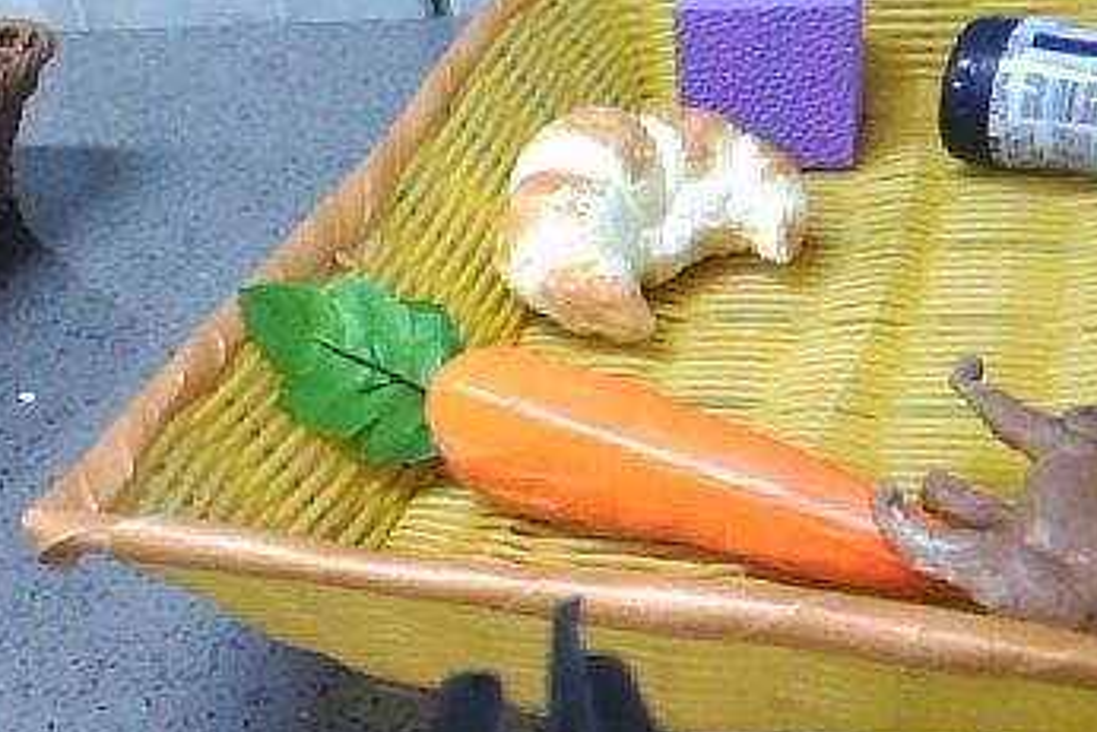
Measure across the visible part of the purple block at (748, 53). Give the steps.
True span ≈ 5.9 cm
Edges: (680, 53), (860, 53)
Span in pixels = 860 - 680 = 180 px
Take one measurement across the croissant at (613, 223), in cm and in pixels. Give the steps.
True span ≈ 9.1 cm
Edges: (506, 220), (804, 229)
Span in pixels = sqrt((804 - 506)^2 + (229 - 220)^2) = 298 px
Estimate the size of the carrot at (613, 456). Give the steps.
True span ≈ 11.5 cm
Edges: (427, 401), (882, 536)
Span in pixels = sqrt((882 - 427)^2 + (536 - 401)^2) = 475 px
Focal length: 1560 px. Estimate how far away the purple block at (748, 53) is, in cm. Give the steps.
Depth = focal length * true span / span in pixels = 1560 * 5.9 / 180 = 51.1 cm
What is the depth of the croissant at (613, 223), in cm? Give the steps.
Depth = focal length * true span / span in pixels = 1560 * 9.1 / 298 = 47.6 cm
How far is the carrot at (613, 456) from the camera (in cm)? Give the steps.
Depth = focal length * true span / span in pixels = 1560 * 11.5 / 475 = 37.8 cm
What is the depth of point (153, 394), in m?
0.366
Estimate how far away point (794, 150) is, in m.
0.534
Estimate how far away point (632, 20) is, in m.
0.594
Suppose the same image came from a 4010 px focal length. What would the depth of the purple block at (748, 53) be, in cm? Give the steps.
Depth = focal length * true span / span in pixels = 4010 * 5.9 / 180 = 131.4 cm
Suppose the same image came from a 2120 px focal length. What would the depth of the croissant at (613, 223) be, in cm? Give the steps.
Depth = focal length * true span / span in pixels = 2120 * 9.1 / 298 = 64.7 cm
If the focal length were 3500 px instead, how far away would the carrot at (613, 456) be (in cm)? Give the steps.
Depth = focal length * true span / span in pixels = 3500 * 11.5 / 475 = 84.7 cm
